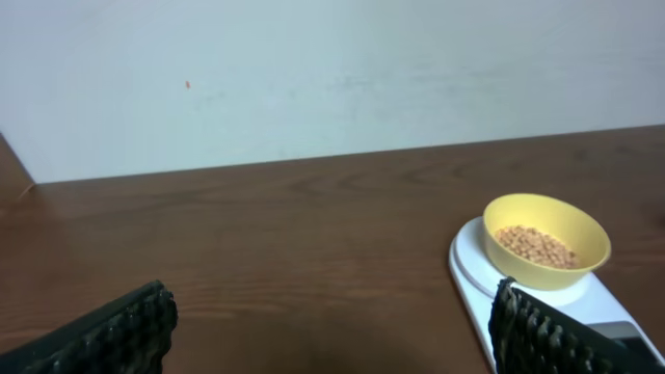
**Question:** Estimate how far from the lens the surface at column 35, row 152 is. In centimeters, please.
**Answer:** 61.4 centimeters

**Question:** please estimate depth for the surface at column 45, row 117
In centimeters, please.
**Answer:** 58.3 centimeters

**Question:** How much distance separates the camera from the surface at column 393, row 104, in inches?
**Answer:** 24.7 inches

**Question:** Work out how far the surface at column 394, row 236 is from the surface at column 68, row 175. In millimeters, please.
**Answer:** 629 millimeters

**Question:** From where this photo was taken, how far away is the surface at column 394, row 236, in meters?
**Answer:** 0.478 meters

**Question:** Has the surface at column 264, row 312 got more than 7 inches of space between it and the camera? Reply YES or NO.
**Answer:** YES

